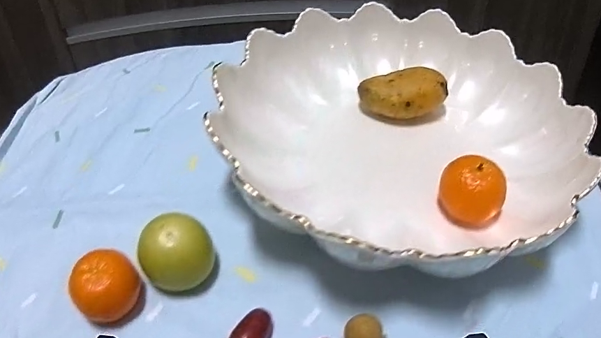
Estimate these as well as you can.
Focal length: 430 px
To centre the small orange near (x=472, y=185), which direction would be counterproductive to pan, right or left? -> left
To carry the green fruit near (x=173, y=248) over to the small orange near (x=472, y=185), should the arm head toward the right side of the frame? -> yes
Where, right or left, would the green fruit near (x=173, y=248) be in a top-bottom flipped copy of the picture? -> left
